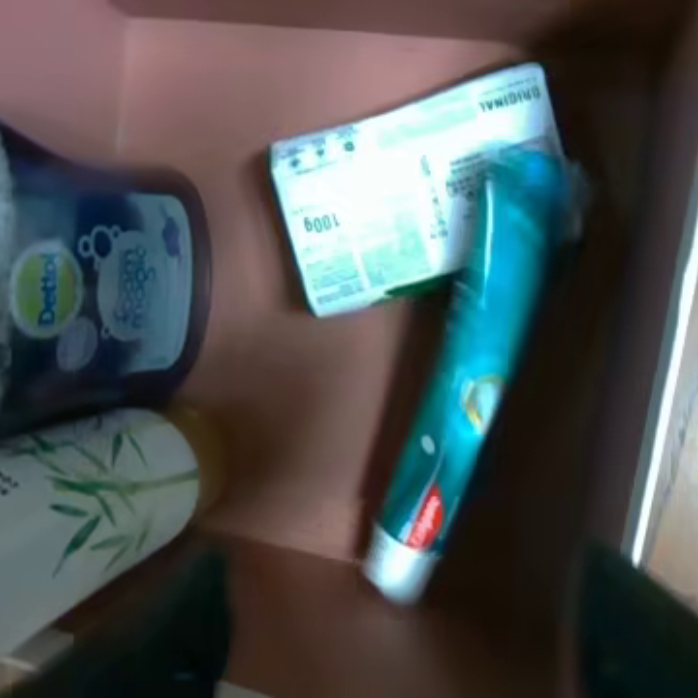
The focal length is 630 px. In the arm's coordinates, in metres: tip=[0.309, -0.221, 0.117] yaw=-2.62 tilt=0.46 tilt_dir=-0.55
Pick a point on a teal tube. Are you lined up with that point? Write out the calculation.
Teal tube: at (524, 200)
Where the gripper would land: (461, 441)
Error right in the picture ≈ 0.018 m
Error up in the picture ≈ 0.072 m
Picture right, in the arm's axes = (cos(yaw), sin(yaw)) = (cos(-2.62), sin(-2.62)) = (-0.867, -0.498)
Picture up, in the arm's axes = (-sin(yaw), cos(yaw)) = (0.498, -0.867)
Move = error right * picture right + error up * picture up = 0.018 * (-0.867, -0.498) + 0.072 * (0.498, -0.867) = (0.020, -0.071) m
Goal = tip + move = (0.309, -0.221) + (0.020, -0.071) = (0.329, -0.292) m
Distance to move = sqrt(0.020^2 + (-0.071)^2) = 0.074 m
Lined up (within 0.02 m)? 0.074 >= 0.02, so no
